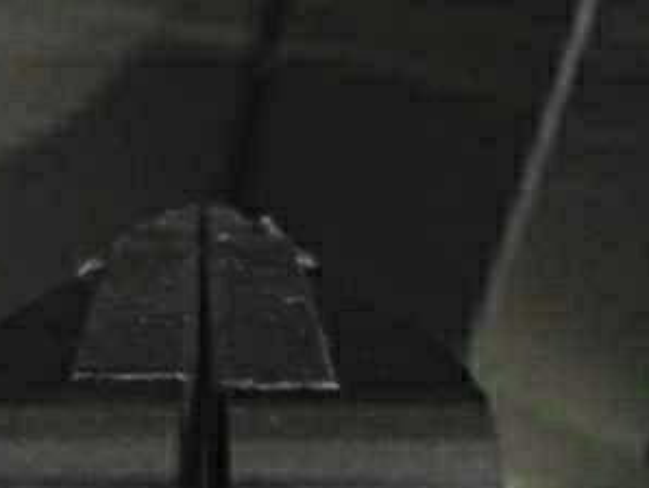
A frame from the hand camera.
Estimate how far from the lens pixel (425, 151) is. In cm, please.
29
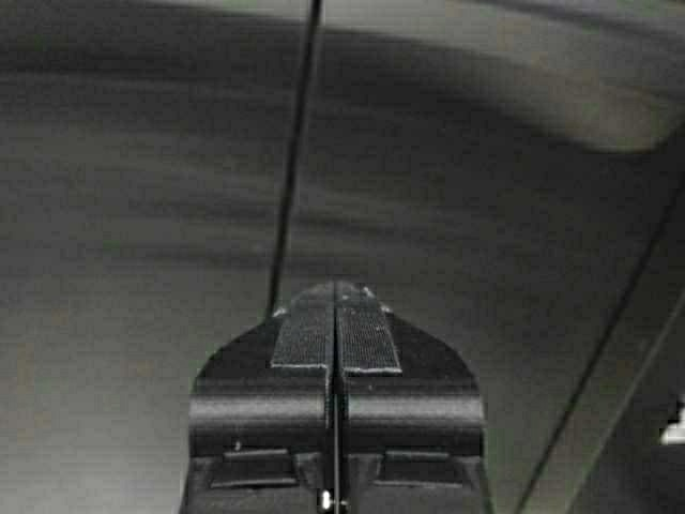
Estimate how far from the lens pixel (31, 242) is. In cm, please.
65
